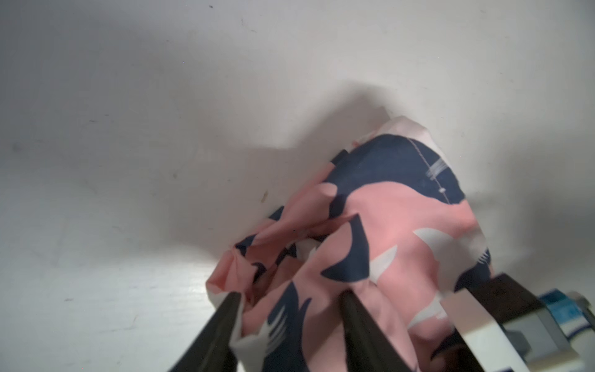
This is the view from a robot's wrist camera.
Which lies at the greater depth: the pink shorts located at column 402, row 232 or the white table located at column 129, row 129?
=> The pink shorts.
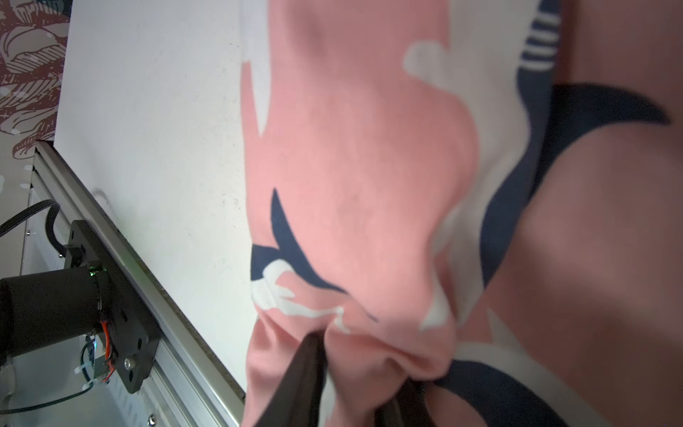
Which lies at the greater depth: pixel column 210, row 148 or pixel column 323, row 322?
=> Pixel column 210, row 148.
